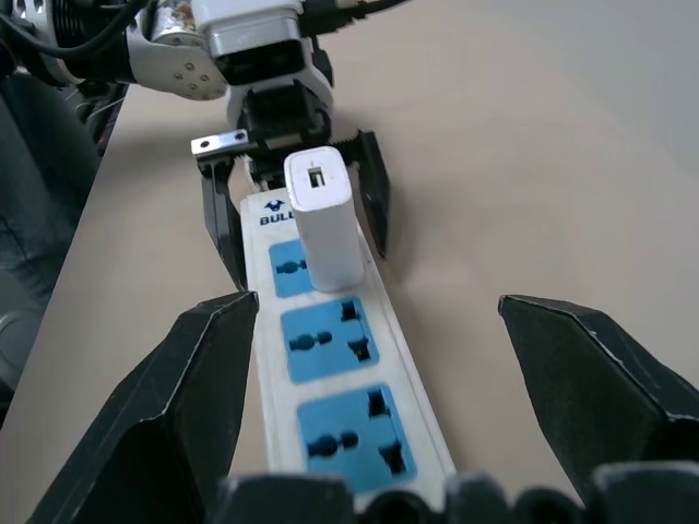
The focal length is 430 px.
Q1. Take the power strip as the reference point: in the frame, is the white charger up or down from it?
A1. up

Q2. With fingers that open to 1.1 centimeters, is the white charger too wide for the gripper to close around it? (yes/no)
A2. Yes

